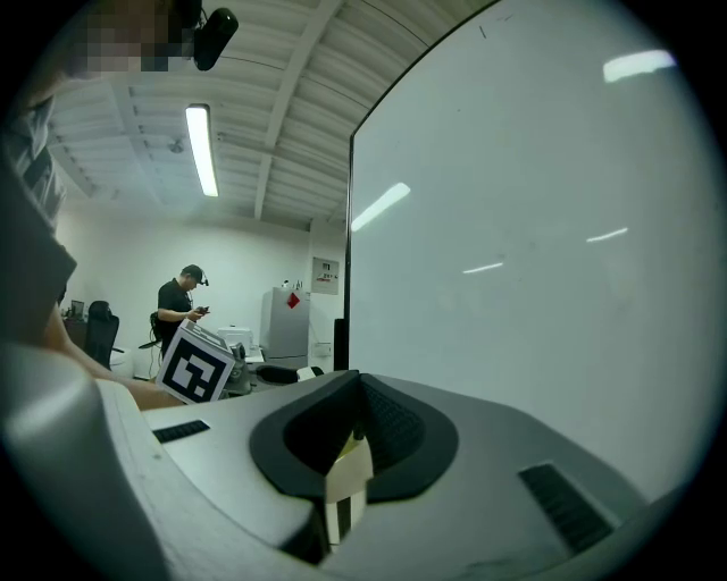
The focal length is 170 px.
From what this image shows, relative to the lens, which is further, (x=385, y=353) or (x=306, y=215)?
(x=306, y=215)

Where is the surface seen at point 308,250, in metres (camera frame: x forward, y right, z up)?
(2.639, -0.842, 0.612)

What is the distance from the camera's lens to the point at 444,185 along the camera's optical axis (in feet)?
0.576

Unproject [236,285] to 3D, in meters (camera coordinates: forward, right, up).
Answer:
(2.029, -1.681, 0.043)

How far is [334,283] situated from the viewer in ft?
8.576

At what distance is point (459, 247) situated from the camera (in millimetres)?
159

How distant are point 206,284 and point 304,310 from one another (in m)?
1.126

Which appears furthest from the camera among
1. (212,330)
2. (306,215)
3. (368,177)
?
(306,215)

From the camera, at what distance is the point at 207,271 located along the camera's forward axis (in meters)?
1.828

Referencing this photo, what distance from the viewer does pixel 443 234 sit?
6.94 inches

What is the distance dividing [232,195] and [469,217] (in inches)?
113.09

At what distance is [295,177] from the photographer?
179.3 centimetres

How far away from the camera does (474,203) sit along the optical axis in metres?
0.146

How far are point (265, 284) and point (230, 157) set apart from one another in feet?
5.432

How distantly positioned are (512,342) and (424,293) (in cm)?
10.5

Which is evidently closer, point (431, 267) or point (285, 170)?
point (431, 267)

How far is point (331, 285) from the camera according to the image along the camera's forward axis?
2.579 metres

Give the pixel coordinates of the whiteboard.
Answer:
(534, 226)

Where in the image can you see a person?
(177, 305)
